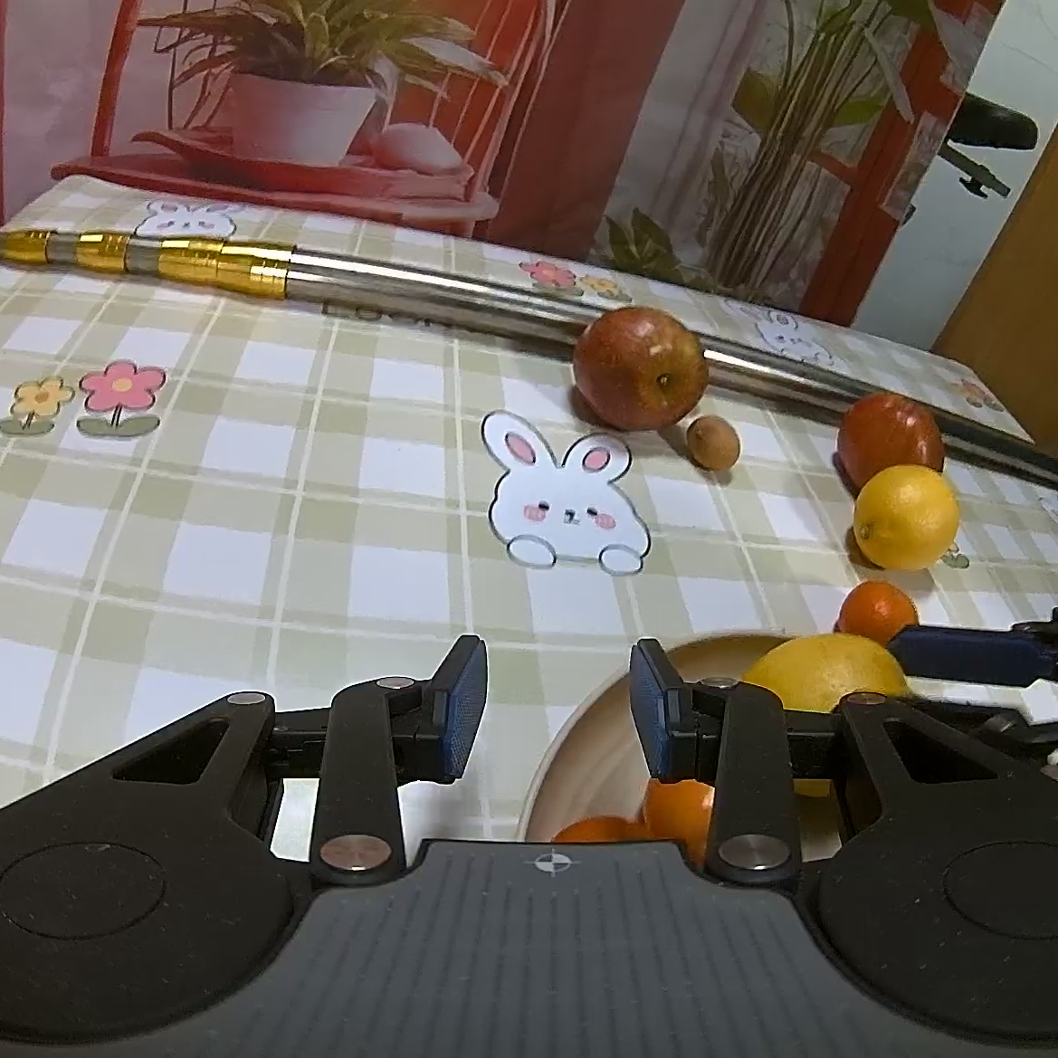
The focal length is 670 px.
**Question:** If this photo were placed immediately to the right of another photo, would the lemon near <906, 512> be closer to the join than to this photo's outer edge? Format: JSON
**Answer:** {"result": "no"}

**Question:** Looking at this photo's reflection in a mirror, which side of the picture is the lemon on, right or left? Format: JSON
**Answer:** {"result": "left"}

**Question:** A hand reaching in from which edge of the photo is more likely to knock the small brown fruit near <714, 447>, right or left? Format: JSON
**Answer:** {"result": "right"}

